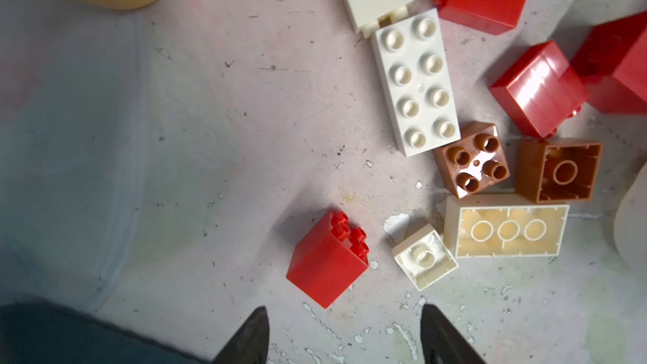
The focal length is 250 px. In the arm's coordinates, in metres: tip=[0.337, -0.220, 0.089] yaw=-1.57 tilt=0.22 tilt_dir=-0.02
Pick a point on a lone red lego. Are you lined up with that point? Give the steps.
Lone red lego: pixel (326, 264)
Going straight down, the gripper lands at: (345, 240)
Offset right in the picture ≈ -0.010 m
Offset up in the picture ≈ -0.013 m
Picture right, in the arm's axes = (cos(yaw), sin(yaw)) = (cos(-1.57), sin(-1.57)) = (0.001, -1.000)
Picture up, in the arm's axes = (-sin(yaw), cos(yaw)) = (1.000, 0.001)
Move = offset right × picture right + offset up × picture up = -0.010 × (0.001, -1.000) + (-0.013) × (1.000, 0.001) = (-0.013, 0.010) m
Target = tip + move = (0.337, -0.220) + (-0.013, 0.010) = (0.324, -0.210) m
Distance to move = √((-0.013)² + 0.010²) = 0.016 m
Lined up (within 0.02 m)? 0.016 < 0.02, so yes
